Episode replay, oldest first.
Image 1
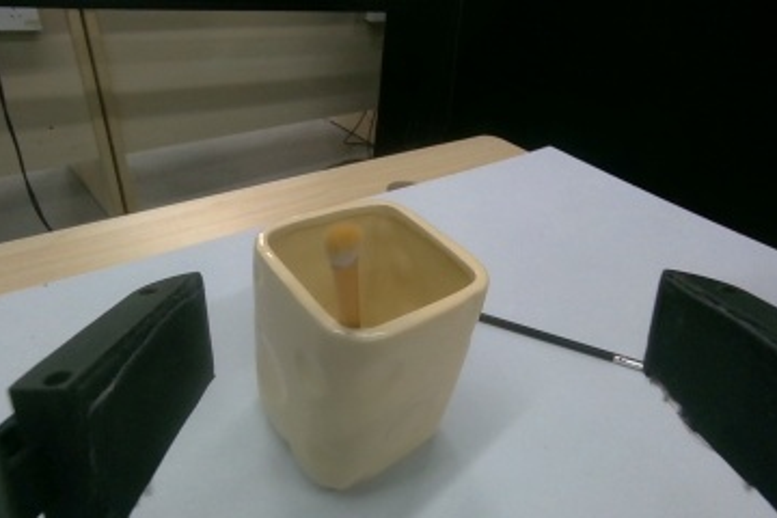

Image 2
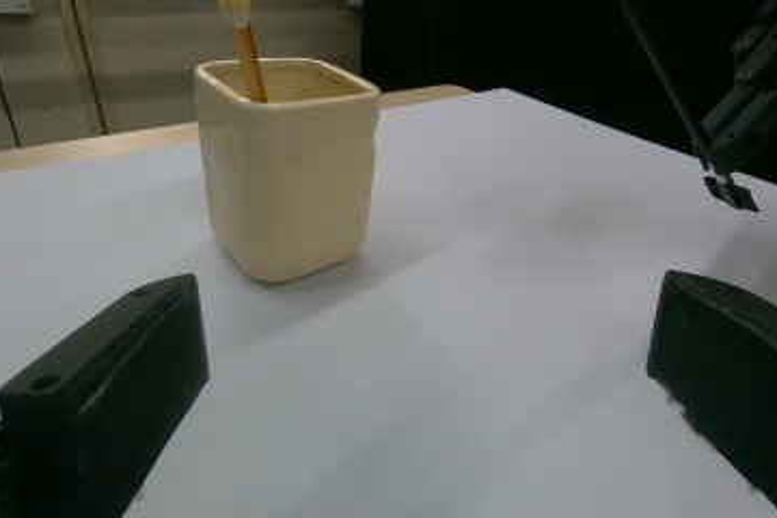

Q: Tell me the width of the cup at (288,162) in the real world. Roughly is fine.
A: About 0.09 m across.
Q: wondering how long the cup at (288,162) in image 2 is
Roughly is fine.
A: Around 0.13 m long.
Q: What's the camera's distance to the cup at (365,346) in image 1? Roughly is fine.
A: About 0.16 m from the camera.
